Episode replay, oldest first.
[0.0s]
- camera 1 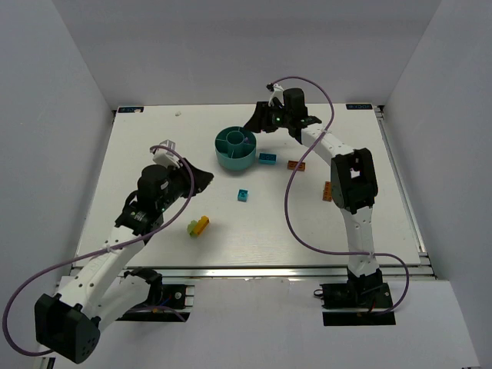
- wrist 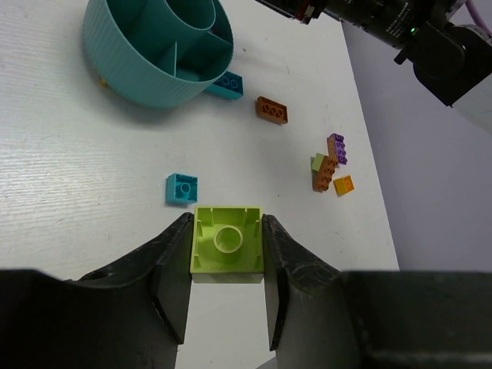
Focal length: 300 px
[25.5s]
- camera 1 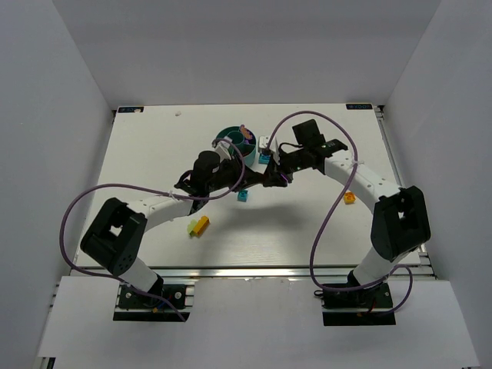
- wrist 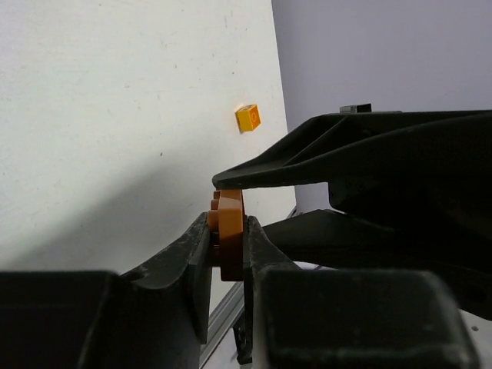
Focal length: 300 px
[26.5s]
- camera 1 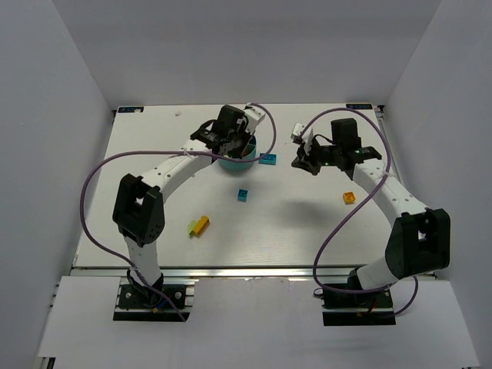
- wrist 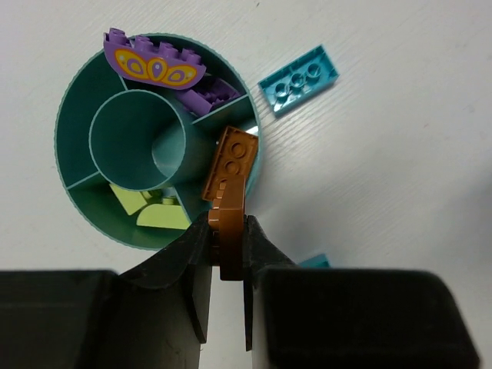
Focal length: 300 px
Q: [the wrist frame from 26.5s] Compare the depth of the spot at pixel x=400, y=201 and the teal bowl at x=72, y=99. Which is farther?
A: The spot at pixel x=400, y=201
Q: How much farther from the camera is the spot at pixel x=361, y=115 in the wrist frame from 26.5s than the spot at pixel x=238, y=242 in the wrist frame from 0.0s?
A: 135 mm
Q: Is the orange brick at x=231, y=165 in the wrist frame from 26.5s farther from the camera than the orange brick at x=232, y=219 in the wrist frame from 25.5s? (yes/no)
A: Yes
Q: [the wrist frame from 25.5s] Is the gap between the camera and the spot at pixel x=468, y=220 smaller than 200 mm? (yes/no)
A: Yes
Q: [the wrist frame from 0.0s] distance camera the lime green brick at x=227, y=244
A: About 145 mm
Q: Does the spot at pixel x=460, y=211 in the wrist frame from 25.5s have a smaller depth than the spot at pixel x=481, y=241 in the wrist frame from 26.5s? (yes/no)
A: Yes
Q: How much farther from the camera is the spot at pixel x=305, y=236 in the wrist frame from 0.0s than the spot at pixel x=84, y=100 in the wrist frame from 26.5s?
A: 292 mm
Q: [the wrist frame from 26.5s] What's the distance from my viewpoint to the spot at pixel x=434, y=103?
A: About 269 mm
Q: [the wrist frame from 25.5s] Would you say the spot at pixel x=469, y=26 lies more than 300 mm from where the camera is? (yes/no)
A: Yes
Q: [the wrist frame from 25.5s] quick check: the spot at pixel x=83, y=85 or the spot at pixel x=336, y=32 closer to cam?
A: The spot at pixel x=83, y=85
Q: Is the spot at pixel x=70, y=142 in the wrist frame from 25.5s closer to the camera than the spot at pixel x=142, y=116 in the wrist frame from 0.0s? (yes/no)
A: Yes
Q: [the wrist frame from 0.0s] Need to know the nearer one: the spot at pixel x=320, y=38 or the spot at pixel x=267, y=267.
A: The spot at pixel x=267, y=267
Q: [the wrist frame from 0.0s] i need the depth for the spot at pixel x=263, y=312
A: About 428 mm
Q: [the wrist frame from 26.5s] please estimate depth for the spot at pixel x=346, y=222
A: About 286 mm
